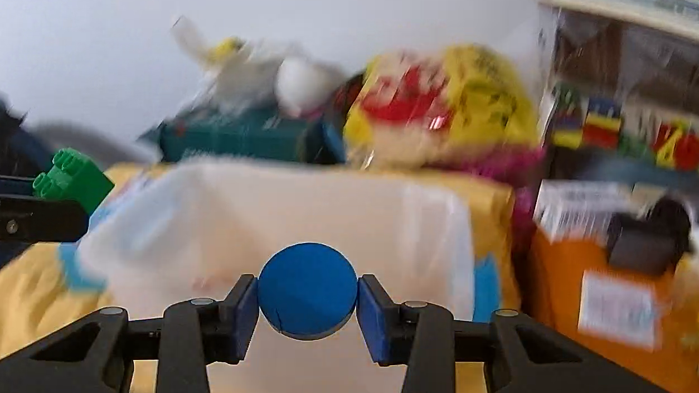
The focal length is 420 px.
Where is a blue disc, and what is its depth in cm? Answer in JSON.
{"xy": [307, 282], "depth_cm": 12.3}
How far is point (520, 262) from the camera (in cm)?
44.3
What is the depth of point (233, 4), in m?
0.731
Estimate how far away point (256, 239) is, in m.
0.414
